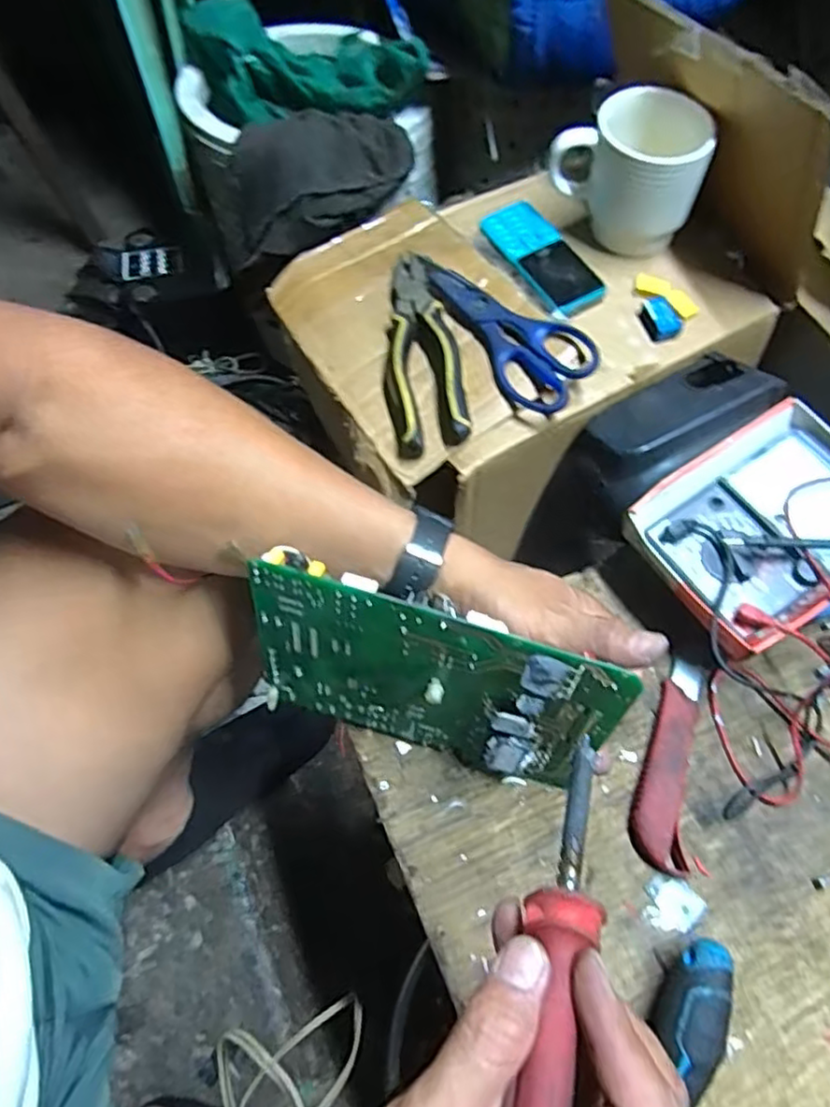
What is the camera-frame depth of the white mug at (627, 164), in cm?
55.6
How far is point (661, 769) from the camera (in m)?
0.422
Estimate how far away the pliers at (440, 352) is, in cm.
52.1
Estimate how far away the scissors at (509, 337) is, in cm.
51.9
